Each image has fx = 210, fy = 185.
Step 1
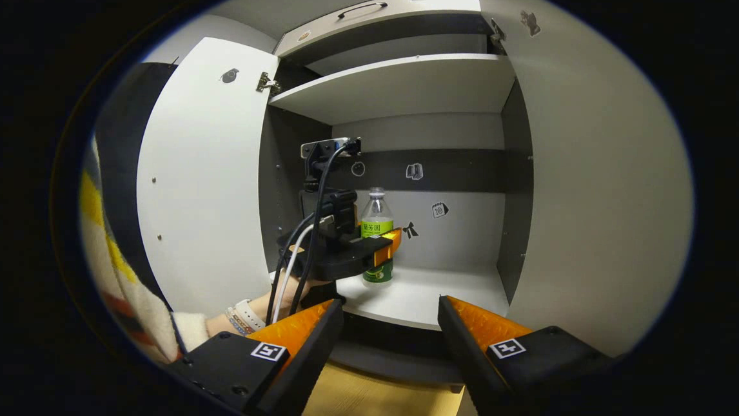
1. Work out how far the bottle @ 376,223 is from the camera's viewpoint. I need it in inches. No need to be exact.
14
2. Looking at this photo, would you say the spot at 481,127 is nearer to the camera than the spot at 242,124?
nope
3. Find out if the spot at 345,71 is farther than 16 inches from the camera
nope
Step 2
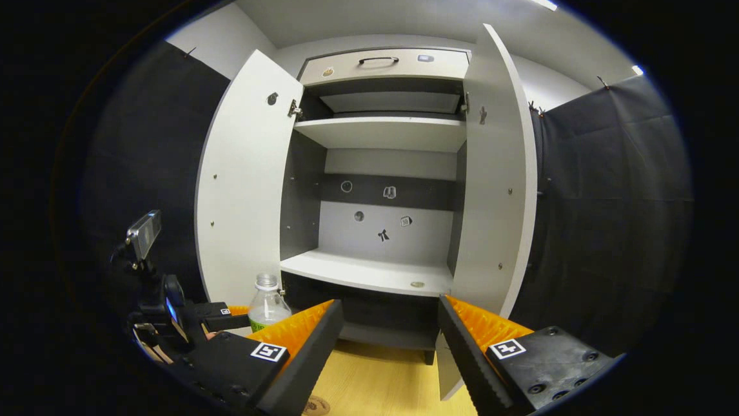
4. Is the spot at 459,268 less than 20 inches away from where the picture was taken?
yep
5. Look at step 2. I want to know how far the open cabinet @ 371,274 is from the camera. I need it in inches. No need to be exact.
20
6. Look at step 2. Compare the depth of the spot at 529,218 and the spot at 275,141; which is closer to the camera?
spot at 529,218
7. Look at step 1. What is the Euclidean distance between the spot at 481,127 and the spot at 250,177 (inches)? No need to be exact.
21
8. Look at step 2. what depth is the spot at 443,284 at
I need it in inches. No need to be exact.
18
